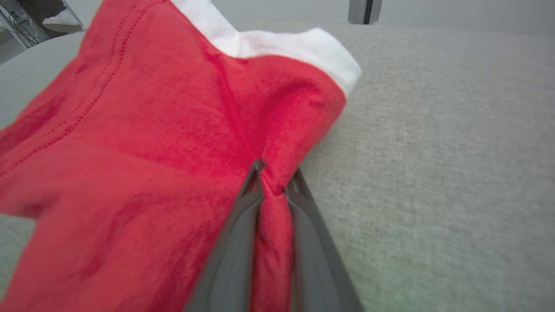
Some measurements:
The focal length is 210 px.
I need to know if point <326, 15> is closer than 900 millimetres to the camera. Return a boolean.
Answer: true
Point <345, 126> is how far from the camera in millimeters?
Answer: Roughly 123 millimetres from the viewpoint.
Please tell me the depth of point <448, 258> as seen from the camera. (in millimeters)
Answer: Approximately 77 millimetres.
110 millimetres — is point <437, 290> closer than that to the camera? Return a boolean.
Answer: true
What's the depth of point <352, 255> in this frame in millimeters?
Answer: Point <352, 255> sits about 83 millimetres away.
